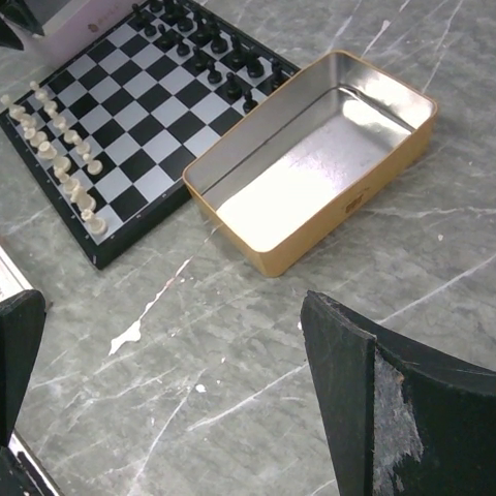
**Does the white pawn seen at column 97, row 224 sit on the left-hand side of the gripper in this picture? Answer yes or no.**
Yes

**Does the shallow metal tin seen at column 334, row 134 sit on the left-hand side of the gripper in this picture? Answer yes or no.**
No

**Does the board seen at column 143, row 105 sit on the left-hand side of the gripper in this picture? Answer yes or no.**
Yes

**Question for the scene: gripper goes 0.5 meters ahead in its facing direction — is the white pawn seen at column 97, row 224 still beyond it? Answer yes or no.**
No

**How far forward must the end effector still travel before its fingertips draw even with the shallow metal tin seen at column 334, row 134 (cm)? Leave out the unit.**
26.9

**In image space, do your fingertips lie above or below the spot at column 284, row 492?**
Above

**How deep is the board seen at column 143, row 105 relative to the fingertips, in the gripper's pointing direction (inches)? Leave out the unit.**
14.0

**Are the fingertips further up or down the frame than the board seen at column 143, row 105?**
Down

